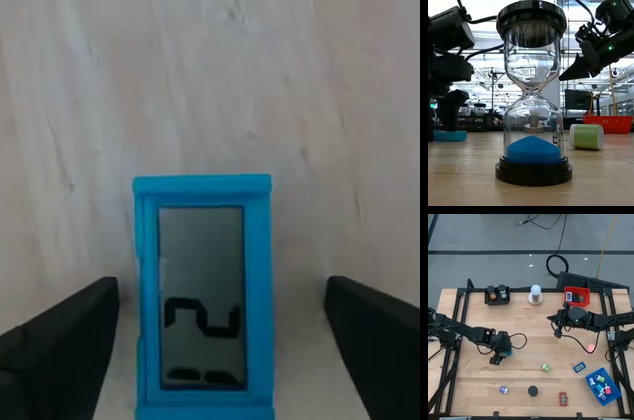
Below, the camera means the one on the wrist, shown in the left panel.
(1) Estimate the left/right move needed to align the gripper with the blue timer at (203,299).
Solution: Roughly 0.6 centimetres left for the blue timer at (203,299).
